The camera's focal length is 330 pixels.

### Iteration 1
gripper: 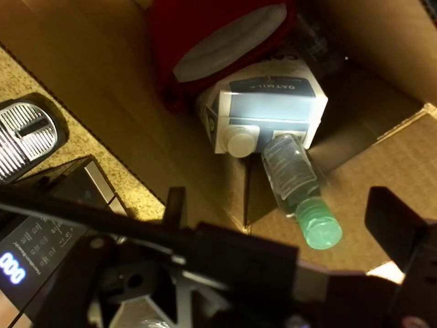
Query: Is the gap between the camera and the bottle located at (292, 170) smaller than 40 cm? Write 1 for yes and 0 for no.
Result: 1
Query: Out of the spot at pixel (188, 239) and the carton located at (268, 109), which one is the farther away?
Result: The carton located at (268, 109) is the farther one.

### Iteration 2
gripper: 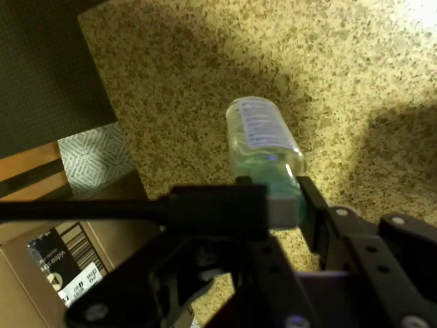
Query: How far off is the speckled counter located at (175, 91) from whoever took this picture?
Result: Depth: 34.1 cm.
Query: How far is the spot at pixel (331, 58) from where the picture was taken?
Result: 29.8 cm from the camera.
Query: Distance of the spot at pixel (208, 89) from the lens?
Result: 33.3 cm.
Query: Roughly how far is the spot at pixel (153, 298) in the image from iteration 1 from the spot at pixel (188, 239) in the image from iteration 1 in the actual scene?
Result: It's about 2.8 cm.
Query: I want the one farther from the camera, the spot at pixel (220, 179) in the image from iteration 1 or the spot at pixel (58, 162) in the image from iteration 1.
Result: Farther: the spot at pixel (58, 162) in the image from iteration 1
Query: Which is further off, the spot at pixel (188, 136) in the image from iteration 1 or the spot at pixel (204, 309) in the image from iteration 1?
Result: The spot at pixel (188, 136) in the image from iteration 1 lies farther out.
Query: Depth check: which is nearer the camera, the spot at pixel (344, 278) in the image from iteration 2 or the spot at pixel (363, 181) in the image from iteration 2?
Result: I'd say the spot at pixel (344, 278) in the image from iteration 2.
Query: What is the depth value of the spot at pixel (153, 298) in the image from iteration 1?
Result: About 11.4 cm.
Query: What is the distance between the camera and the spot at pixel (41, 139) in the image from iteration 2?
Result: Approximately 150.0 cm.
